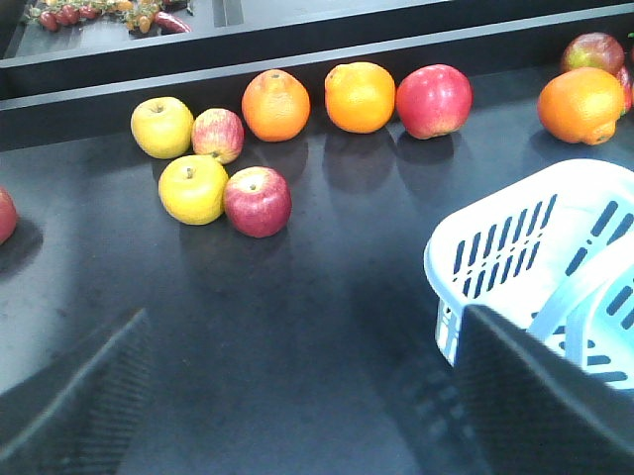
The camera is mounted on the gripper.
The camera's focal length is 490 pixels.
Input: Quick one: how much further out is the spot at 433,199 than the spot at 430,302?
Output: ~3.6 inches
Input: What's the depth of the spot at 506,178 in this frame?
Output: ~23.9 inches
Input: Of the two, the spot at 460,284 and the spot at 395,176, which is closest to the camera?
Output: the spot at 460,284
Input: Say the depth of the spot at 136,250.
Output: ~22.7 inches
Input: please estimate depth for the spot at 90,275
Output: ~21.9 inches
